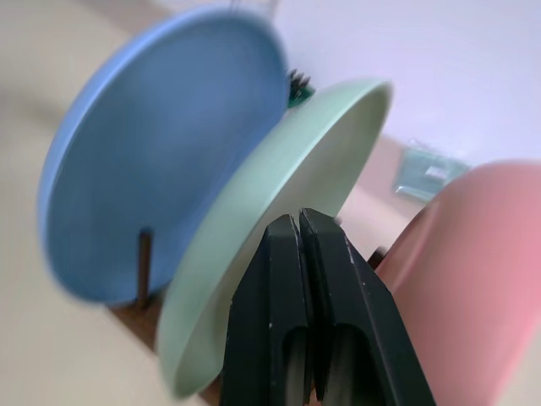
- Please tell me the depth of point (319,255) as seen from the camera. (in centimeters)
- 7.1 cm
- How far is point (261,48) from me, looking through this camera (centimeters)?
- 20.0 cm
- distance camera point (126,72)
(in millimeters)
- 120 mm
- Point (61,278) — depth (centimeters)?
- 13.9 cm
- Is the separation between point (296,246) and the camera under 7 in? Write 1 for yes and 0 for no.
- 1
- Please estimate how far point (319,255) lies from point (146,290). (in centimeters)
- 16.5 cm
